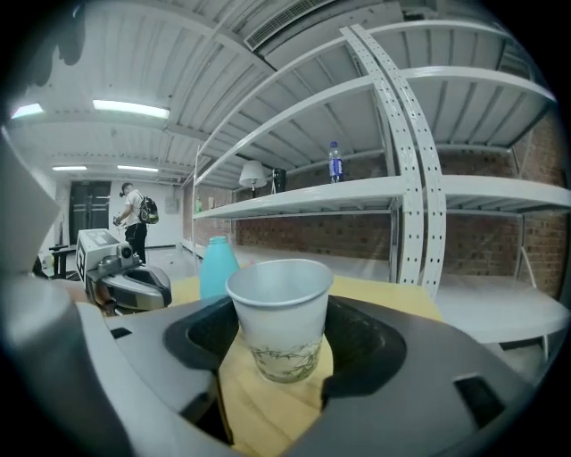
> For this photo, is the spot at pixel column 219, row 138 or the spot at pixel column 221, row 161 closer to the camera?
the spot at pixel column 221, row 161
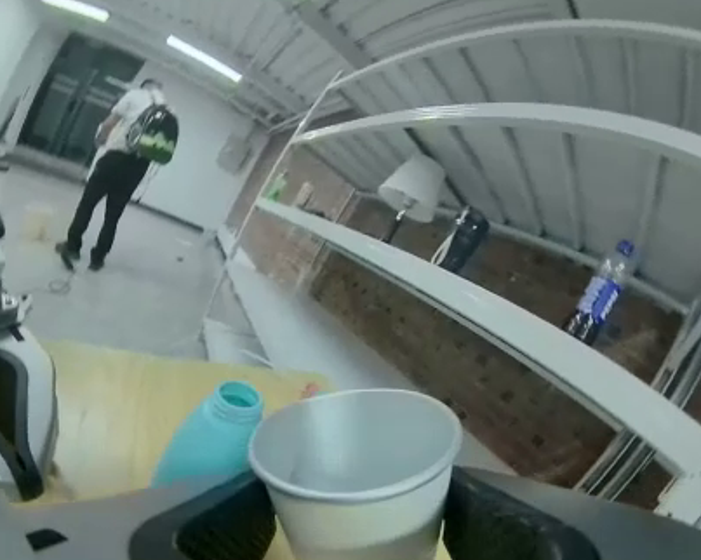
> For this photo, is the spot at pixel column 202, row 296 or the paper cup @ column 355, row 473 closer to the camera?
the paper cup @ column 355, row 473
